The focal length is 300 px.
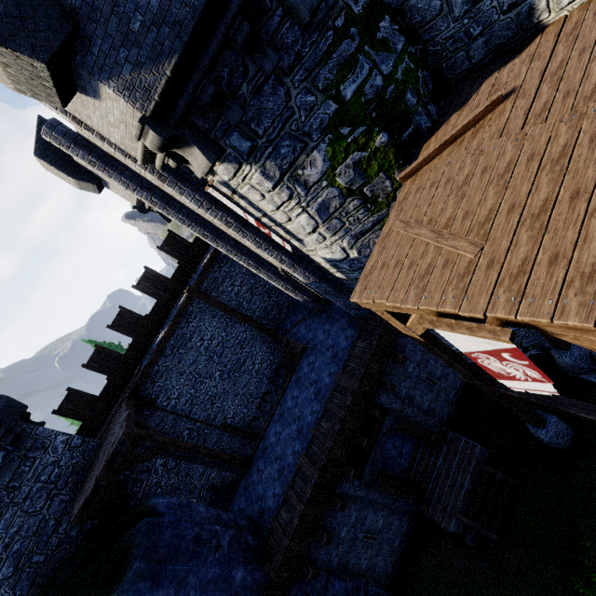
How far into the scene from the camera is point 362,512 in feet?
34.1

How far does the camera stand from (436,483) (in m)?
11.1

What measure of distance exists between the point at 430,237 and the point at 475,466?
32.4 feet

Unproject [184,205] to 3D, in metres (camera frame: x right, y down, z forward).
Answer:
(-3.89, -3.19, 10.25)

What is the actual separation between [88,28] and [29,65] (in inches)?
40.8

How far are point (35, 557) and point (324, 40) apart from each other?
51.6 ft

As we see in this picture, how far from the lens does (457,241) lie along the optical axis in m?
4.29

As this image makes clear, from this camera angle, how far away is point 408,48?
6047 millimetres

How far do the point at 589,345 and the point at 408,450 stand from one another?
11.2 meters

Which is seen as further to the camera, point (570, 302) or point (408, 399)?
point (408, 399)

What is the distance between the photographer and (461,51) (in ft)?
20.0

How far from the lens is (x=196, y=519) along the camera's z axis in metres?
9.47

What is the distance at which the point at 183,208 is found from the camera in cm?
1045

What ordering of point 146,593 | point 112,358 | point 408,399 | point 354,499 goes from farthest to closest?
1. point 112,358
2. point 408,399
3. point 354,499
4. point 146,593

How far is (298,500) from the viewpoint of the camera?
925 centimetres

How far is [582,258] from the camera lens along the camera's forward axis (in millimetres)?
2998

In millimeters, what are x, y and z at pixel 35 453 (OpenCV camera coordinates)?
(-8893, 5260, 10109)

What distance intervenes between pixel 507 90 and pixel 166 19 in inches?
223

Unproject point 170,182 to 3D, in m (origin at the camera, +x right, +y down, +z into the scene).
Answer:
(-3.22, -2.92, 7.56)

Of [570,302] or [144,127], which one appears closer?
[570,302]

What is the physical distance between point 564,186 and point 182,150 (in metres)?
6.24

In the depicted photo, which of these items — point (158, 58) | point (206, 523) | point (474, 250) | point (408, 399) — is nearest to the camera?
point (474, 250)

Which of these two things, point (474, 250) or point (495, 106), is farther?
point (495, 106)
